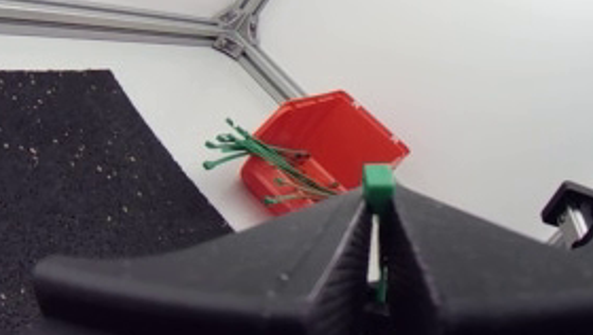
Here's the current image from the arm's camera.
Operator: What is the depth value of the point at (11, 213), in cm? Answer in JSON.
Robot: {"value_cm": 34.9}
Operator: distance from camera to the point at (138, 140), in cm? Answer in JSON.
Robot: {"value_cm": 53.0}
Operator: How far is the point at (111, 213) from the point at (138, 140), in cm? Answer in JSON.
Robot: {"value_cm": 12.5}
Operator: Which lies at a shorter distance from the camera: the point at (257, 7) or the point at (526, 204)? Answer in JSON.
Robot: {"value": "point at (526, 204)"}
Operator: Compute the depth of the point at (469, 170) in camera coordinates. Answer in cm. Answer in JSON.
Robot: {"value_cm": 77.9}
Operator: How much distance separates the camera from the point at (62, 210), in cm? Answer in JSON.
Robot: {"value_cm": 38.9}
